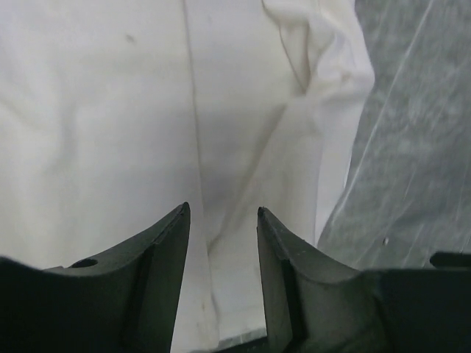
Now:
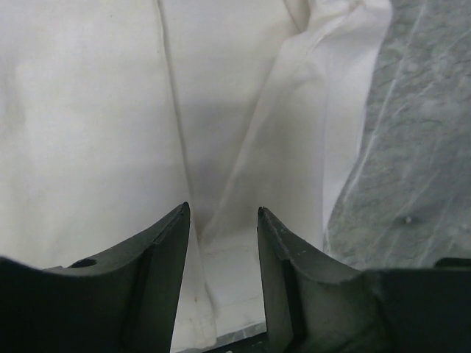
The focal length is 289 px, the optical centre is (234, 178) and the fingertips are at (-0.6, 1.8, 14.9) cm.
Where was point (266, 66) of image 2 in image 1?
[274, 114]
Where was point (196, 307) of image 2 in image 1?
[203, 314]
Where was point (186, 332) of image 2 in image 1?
[193, 335]
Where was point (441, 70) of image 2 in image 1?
[415, 115]
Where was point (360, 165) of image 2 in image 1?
[346, 194]
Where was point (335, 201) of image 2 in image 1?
[324, 224]
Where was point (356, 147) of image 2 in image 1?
[344, 181]
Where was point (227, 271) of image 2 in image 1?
[231, 283]
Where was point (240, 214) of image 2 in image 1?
[245, 235]
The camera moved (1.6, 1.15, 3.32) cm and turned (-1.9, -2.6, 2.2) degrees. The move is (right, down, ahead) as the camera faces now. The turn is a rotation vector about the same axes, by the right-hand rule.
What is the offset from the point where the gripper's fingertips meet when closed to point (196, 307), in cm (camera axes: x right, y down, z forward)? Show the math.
Same point in image 1: (203, 314)
Lens distortion: small
Without the rotation = (203, 314) rotated by (1.9, 2.6, -2.2) degrees = (222, 303)
Disparity in x = 222 - 196 = 26 px
Pixels from centre = 222 - 234 = -12 px
Depth = (focal length * move right - pixels from centre * move ahead) / disparity = (289 * 1.6 - (-12) * 3.32) / 26 = (462.4 - (-39.84)) / 26 = 502.24 / 26 = 19.3 cm
Right of the camera = (x - centre x) * depth / focal length = (196 - 234) * 19.3 / 289 = -2.5 cm
Down from the camera = (y - centre y) * depth / focal length = (307 - 178) * 19.3 / 289 = 8.6 cm
Offset = (right, down, depth) - fingertips = (-2.5, 8.6, 19.3) - (-0.6, 1.8, 14.9) = (-1.9, 6.8, 4.4) cm
Would closing now pinch that exact spot? no
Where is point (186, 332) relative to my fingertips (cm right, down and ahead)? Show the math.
Same point in image 1: (193, 335)
Lens distortion: small
Without the rotation = (193, 335) rotated by (1.9, 2.6, -2.2) degrees = (213, 323)
Disparity in x = 213 - 186 = 27 px
Pixels from centre = 213 - 234 = -21 px
Depth = (focal length * move right - pixels from centre * move ahead) / disparity = (289 * 1.6 - (-21) * 3.32) / 27 = (462.4 - (-69.72)) / 27 = 532.12 / 27 = 19.7 cm
Right of the camera = (x - centre x) * depth / focal length = (186 - 234) * 19.7 / 289 = -3.3 cm
Down from the camera = (y - centre y) * depth / focal length = (332 - 178) * 19.7 / 289 = 10.5 cm
Offset = (right, down, depth) - fingertips = (-3.3, 10.5, 19.7) - (-0.6, 1.8, 14.9) = (-2.7, 8.7, 4.8) cm
Would closing now pinch that exact spot? no
